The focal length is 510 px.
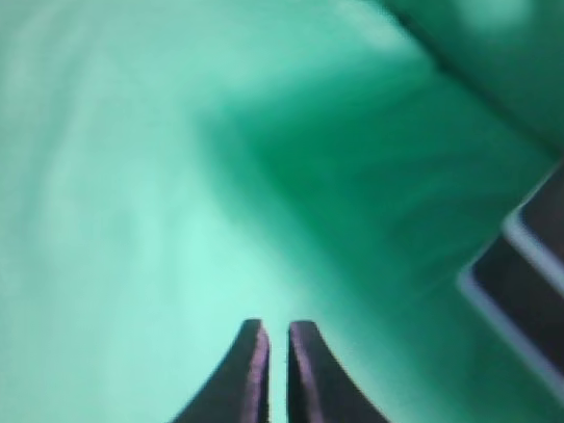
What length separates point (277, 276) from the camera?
1.546 feet

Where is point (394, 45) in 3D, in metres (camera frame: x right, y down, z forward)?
(0.142, -0.210, 0.643)

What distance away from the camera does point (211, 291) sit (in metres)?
0.46

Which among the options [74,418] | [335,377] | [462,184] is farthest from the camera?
[462,184]

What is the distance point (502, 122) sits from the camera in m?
0.59

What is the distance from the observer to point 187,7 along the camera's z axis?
0.65 metres

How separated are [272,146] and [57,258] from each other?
238mm

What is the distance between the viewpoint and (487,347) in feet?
1.50

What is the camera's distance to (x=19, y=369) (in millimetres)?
409

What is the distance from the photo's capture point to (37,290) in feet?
1.45

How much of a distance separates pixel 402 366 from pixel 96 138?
1.228 feet

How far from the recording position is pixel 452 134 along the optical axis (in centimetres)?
57.6

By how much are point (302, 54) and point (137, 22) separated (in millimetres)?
206

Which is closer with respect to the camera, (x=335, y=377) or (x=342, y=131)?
(x=335, y=377)

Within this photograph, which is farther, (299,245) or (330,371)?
(299,245)

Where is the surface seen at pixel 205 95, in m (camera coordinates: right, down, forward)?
(-0.087, -0.132, 0.577)

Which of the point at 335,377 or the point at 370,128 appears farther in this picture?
the point at 370,128

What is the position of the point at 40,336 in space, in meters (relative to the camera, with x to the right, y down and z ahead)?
(-0.199, 0.103, 0.424)

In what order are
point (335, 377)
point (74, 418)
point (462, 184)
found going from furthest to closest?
point (462, 184), point (74, 418), point (335, 377)

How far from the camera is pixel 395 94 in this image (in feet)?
1.97

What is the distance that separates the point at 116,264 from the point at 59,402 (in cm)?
12.0

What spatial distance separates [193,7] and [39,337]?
1.427 feet

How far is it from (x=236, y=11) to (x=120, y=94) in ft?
0.63
